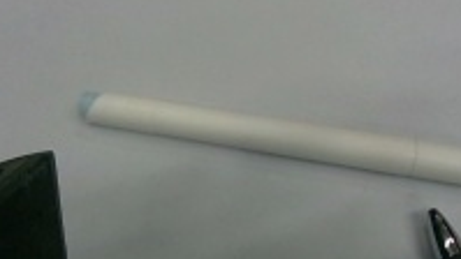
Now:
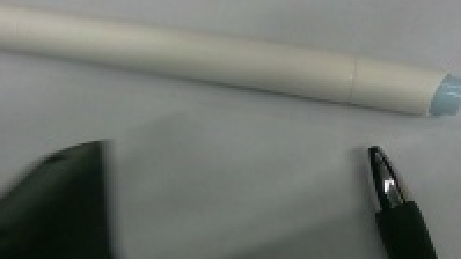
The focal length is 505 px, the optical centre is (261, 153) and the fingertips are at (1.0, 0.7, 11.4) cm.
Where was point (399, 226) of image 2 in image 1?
out of view
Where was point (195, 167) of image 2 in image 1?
[289, 225]
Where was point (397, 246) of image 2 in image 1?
out of view
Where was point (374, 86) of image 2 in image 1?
[431, 163]
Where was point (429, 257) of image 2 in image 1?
out of view
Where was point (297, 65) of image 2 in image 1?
[371, 146]
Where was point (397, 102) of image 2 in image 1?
[450, 176]
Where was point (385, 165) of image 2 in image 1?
[444, 223]
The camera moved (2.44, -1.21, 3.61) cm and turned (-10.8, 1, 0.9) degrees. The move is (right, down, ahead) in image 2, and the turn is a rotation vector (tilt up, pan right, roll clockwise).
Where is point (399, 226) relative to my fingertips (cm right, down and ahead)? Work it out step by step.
In image 1: out of view, so can't triangulate
Estimated depth ≈ 12.1 cm
Right of the camera = (x - centre x) · depth / focal length = (399 - 261) · 12.1 / 505 = 3.3 cm
Down from the camera = (y - centre y) · depth / focal length = (226 - 153) · 12.1 / 505 = 1.7 cm
Offset = (right, down, depth) - fingertips = (3.3, 1.7, 12.1) - (1.0, 0.7, 11.4) = (2.3, 1.0, 0.7) cm
Is that point where the fingertips would close? maybe
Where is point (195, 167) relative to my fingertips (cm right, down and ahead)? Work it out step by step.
In image 1: (289, 225)
Lens distortion: small
Corrected for the turn = (289, 225) rotated by (10.8, -1, -0.9) degrees = (280, 129)
Disparity in x = 280 - 195 = 85 px
Pixels from centre = 280 - 261 = 19 px
Depth = (focal length · move right - pixels from centre · move ahead) / disparity = (505 · 2.44 - 19 · 3.61) / 85 = (1232.2 - 68.59) / 85 = 1163.61 / 85 = 13.7 cm
Right of the camera = (x - centre x) · depth / focal length = (195 - 261) · 13.7 / 505 = -1.8 cm
Down from the camera = (y - centre y) · depth / focal length = (167 - 153) · 13.7 / 505 = 0.4 cm
Offset = (right, down, depth) - fingertips = (-1.8, 0.4, 13.7) - (1.0, 0.7, 11.4) = (-2.8, -0.3, 2.3) cm
Is that point where the fingertips would close? no
